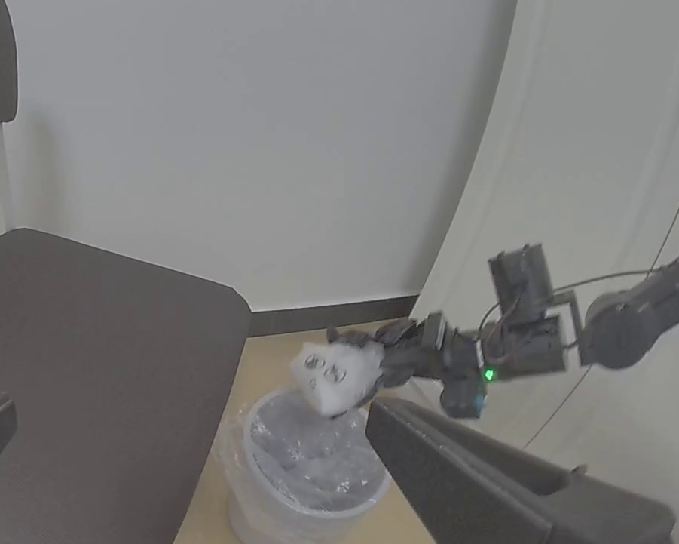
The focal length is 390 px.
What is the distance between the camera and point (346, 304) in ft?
3.916

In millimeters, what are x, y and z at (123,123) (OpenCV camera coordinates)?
(-371, -265, 584)

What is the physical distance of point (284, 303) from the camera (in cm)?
106.2

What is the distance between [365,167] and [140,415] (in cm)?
78.9

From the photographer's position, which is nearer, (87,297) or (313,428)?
(87,297)

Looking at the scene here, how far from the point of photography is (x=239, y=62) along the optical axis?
25.23 inches

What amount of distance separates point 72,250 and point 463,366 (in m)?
0.499

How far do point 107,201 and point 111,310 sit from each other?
38.3 cm

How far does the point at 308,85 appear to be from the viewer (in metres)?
0.746

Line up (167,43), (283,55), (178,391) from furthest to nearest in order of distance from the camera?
1. (283,55)
2. (167,43)
3. (178,391)

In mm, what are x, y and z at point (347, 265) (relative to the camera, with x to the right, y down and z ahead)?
(21, -17, 1104)

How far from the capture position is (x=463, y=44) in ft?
2.975

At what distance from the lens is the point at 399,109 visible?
90.5cm

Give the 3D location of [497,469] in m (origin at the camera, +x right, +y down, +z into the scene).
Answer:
(0.030, 0.034, 0.069)

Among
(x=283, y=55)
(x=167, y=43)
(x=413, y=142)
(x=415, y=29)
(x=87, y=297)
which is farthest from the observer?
(x=413, y=142)

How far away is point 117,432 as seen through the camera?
26.5 cm

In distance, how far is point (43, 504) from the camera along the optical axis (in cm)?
19.4

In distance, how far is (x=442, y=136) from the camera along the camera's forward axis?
1.030 metres

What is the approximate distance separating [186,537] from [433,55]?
1111mm

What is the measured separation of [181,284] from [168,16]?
461mm

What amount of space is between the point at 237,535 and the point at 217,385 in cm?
44.5

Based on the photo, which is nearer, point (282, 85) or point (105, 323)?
point (105, 323)
